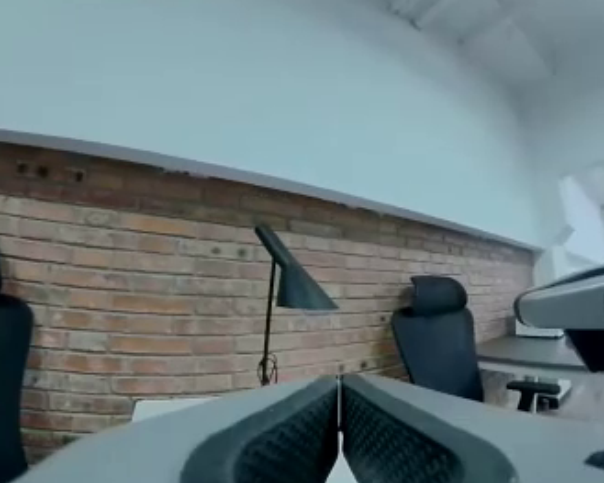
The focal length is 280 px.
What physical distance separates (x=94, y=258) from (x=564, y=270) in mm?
3206

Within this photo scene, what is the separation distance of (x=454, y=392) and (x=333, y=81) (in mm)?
1423

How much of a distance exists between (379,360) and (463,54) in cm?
235.5

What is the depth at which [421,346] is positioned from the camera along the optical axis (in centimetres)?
103.4

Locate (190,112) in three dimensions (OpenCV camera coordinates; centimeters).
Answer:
(-34.1, -38.1, 77.0)

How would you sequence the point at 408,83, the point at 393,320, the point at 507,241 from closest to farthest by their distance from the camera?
the point at 393,320 < the point at 408,83 < the point at 507,241

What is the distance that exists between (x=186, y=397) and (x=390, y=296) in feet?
2.894

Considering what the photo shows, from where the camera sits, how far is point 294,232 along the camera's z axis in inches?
40.15

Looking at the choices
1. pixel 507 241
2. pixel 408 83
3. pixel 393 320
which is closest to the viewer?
pixel 393 320

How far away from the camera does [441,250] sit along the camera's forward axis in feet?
4.551

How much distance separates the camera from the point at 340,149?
100.1 centimetres

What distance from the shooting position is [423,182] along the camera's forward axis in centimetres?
119.2

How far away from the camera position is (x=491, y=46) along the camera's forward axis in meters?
1.737

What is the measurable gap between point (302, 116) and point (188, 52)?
446 millimetres

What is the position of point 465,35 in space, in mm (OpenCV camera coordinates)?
(1276, -1693, 1699)

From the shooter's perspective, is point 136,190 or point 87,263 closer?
point 87,263

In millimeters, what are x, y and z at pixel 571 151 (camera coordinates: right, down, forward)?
(2379, -824, 1732)

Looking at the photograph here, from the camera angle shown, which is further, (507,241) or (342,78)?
(507,241)

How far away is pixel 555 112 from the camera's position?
6.037 feet

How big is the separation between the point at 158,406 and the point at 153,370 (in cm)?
11.1

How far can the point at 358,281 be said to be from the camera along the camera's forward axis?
111.1 centimetres

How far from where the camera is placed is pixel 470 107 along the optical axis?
1.596 m
